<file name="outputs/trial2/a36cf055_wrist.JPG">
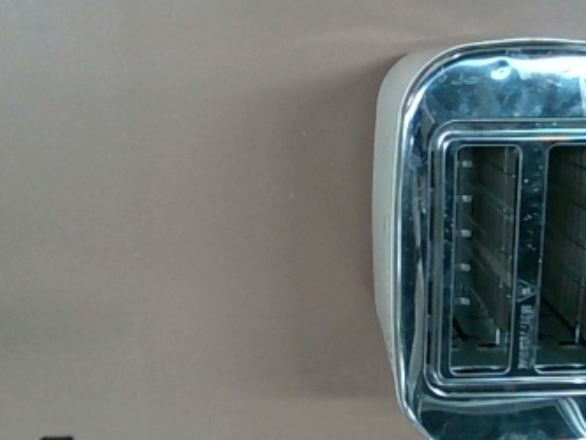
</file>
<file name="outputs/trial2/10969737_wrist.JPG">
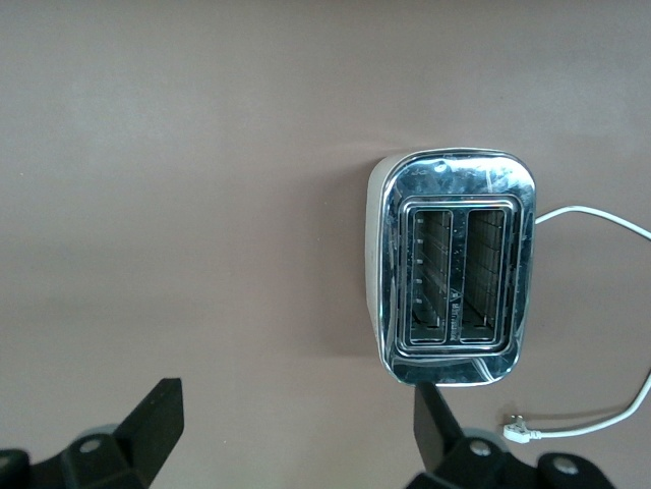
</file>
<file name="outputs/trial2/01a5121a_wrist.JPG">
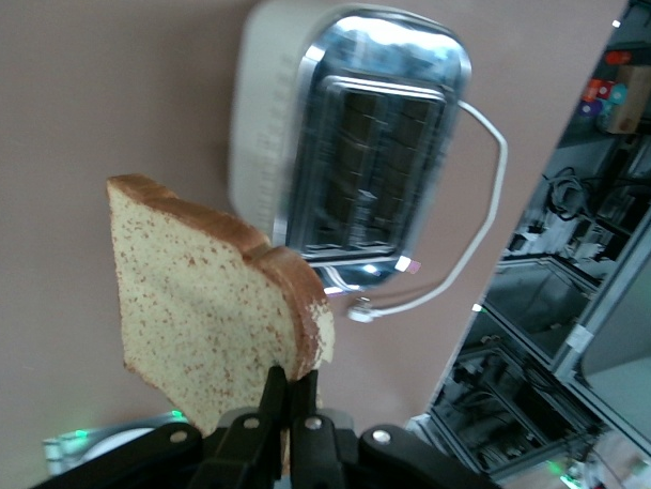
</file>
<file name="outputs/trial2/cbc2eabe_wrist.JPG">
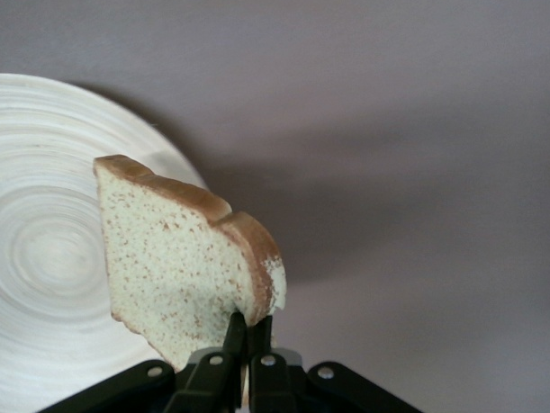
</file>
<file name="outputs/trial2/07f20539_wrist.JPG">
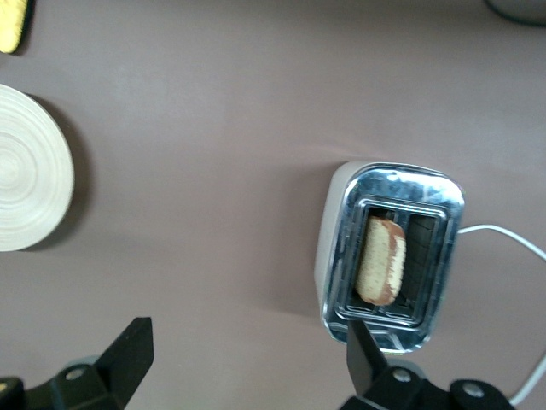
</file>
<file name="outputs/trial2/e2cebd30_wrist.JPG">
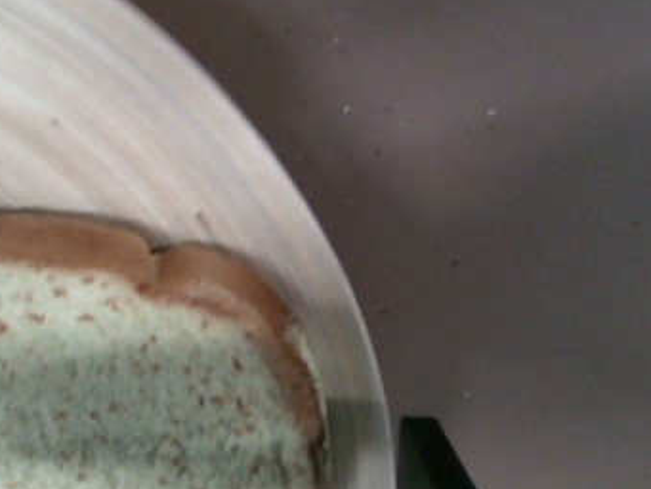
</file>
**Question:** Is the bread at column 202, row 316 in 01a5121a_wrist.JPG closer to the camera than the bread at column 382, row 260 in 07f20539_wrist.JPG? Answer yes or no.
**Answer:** yes

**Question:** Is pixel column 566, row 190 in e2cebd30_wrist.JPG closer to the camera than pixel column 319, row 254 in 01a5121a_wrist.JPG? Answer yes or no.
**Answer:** yes

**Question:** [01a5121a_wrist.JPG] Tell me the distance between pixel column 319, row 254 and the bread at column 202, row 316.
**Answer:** 21.2 centimeters

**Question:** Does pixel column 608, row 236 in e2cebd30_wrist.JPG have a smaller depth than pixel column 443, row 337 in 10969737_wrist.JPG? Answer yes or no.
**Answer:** yes

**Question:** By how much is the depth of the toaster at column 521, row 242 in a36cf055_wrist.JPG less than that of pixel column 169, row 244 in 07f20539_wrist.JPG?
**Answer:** 23.2 centimeters

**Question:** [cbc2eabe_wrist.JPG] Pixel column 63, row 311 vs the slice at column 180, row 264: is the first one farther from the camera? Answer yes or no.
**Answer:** yes

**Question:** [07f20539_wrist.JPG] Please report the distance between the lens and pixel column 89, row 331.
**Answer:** 66.0 centimeters

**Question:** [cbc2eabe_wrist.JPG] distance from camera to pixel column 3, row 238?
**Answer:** 28.8 centimeters

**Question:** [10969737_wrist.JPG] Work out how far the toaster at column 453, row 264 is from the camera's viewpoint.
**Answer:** 39.2 centimeters

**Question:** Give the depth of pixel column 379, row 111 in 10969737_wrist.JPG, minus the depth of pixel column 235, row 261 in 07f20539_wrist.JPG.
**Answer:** -9.0 centimeters

